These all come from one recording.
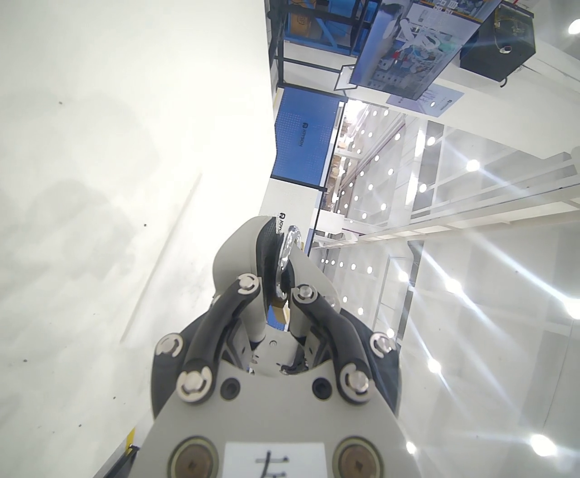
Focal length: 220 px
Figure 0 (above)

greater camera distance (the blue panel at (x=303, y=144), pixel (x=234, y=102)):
the blue panel at (x=303, y=144)
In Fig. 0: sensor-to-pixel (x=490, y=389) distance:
13.2 feet
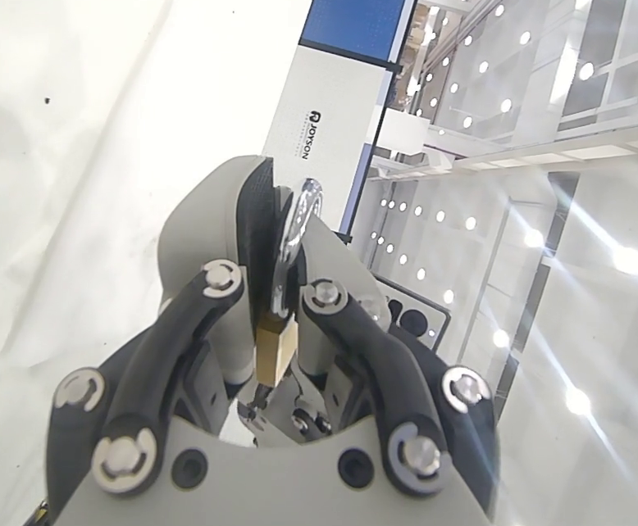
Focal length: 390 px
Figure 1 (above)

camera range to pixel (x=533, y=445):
21.1 feet
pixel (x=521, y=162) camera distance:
22.3 feet
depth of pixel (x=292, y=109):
9.4 feet
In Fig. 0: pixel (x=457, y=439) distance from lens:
14.1 feet
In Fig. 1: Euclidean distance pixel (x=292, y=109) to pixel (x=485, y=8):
20.7 feet
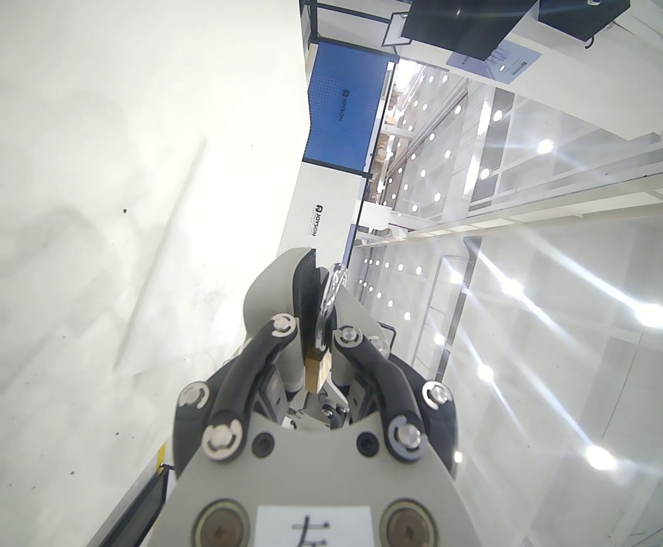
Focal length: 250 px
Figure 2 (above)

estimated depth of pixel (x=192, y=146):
0.6 feet
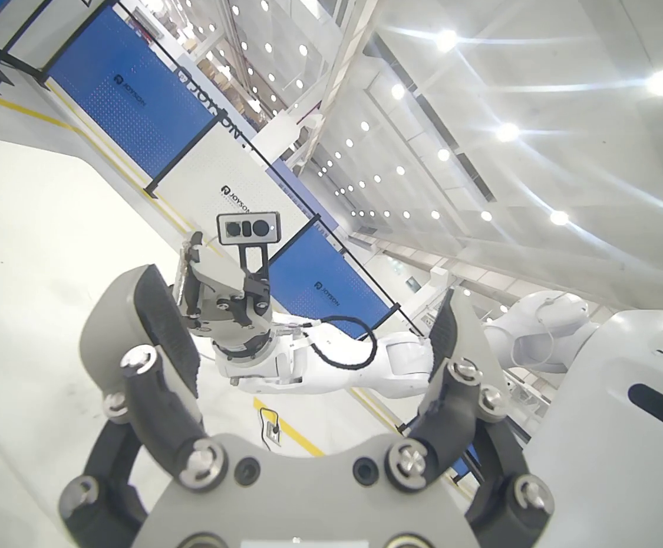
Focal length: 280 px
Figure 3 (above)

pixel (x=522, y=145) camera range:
18.2 feet
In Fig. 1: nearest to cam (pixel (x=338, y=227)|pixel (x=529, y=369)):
pixel (x=338, y=227)
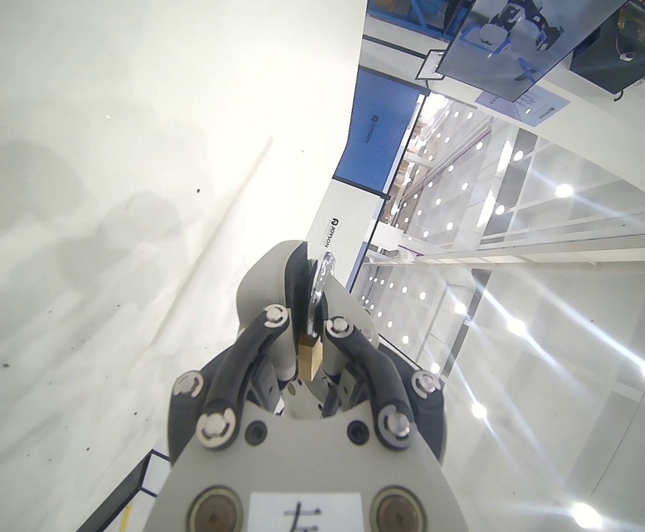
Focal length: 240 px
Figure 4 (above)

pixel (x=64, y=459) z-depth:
0.4 feet
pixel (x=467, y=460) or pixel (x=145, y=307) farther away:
pixel (x=467, y=460)
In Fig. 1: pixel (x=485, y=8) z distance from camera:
22.4 feet
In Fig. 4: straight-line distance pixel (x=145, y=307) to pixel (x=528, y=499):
22.8 feet
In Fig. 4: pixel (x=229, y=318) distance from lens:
1.0 feet
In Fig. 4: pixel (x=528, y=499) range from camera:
12.6 feet
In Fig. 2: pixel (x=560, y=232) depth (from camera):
14.8 feet
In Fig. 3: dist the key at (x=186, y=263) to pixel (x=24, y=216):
1.1 feet
